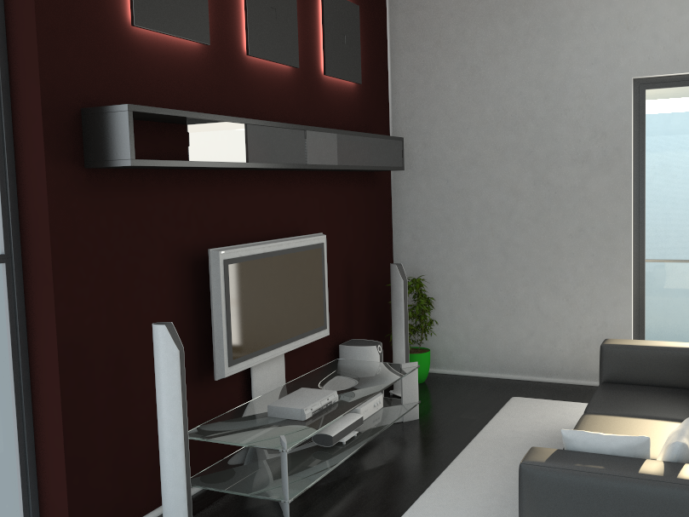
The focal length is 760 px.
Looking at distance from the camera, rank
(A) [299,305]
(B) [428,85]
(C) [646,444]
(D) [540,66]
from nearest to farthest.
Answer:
1. (C) [646,444]
2. (A) [299,305]
3. (D) [540,66]
4. (B) [428,85]

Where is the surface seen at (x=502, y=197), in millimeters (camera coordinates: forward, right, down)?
(6963, 1462, -568)

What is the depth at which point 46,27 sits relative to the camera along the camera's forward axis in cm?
364

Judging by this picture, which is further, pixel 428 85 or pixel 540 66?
pixel 428 85

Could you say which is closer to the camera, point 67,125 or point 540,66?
point 67,125

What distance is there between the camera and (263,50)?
207 inches

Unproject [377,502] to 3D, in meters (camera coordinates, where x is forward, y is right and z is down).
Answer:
(4.42, 0.19, 1.43)

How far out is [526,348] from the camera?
23.0 feet

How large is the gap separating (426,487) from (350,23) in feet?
12.8

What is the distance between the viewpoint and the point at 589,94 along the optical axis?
6.53m

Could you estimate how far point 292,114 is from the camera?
18.7 ft

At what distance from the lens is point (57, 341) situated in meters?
3.73

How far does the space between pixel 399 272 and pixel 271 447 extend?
2.64 m

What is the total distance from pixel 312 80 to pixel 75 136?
257cm

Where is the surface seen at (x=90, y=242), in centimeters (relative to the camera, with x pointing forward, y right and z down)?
(391, -130, -8)

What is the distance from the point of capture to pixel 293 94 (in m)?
5.72

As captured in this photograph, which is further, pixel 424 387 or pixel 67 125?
pixel 424 387

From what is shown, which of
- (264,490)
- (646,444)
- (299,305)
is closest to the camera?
(646,444)

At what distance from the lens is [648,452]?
126 inches

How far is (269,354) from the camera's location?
201 inches

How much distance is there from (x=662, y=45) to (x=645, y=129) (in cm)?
70

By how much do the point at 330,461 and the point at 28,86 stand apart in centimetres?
275

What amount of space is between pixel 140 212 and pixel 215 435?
1.36m
